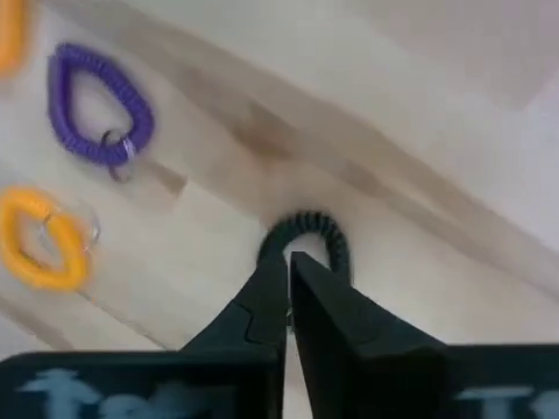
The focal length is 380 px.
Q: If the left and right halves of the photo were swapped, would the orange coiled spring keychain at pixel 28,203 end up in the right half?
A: yes
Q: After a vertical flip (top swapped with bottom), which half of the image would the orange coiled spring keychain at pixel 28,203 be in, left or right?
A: left
